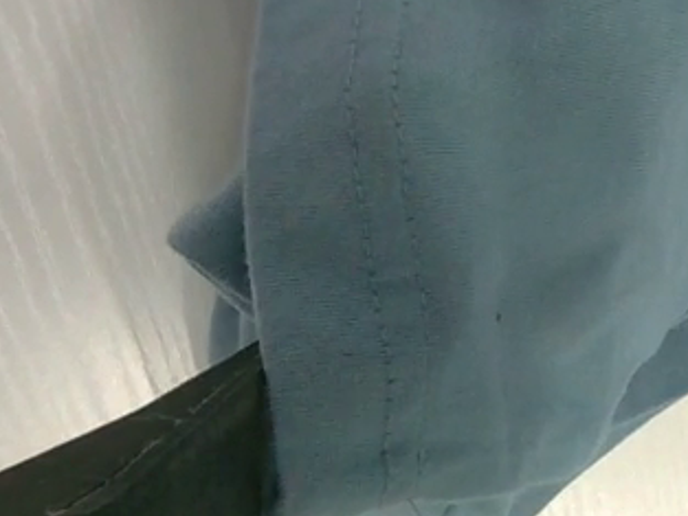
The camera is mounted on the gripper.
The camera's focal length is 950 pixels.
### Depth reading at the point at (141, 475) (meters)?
Maybe 0.10 meters.

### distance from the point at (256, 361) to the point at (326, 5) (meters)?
Roughly 0.06 meters in a straight line.

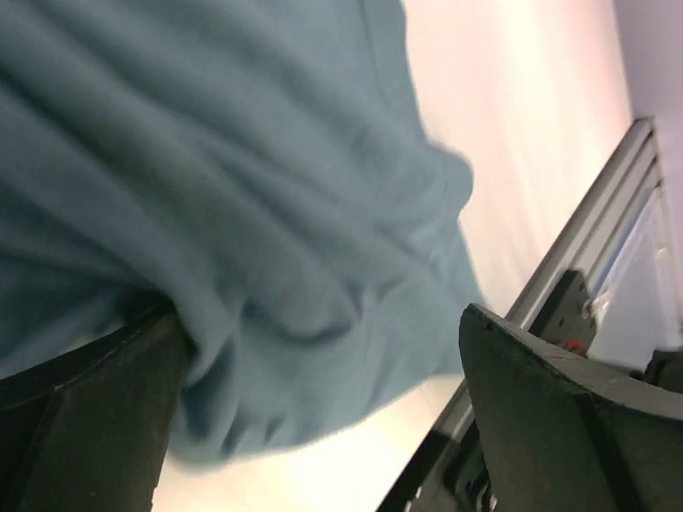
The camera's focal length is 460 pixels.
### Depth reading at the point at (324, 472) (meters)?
Maybe 0.21 meters.

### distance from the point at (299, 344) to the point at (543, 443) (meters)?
Roughly 0.10 meters in a straight line.

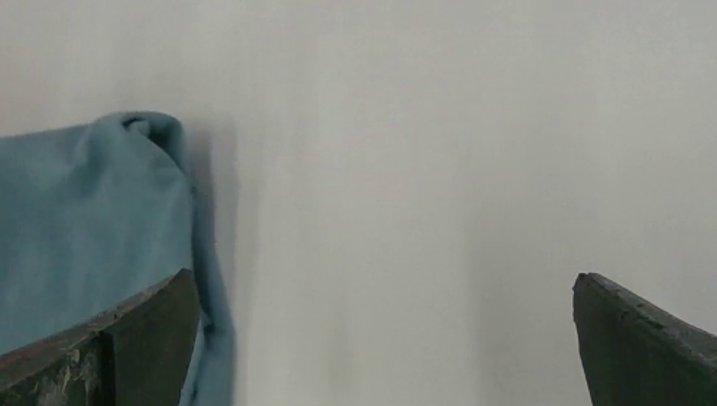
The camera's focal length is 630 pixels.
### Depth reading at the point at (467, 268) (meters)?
Maybe 0.28 meters.

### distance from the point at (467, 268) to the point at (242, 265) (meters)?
Roughly 0.13 meters in a straight line.

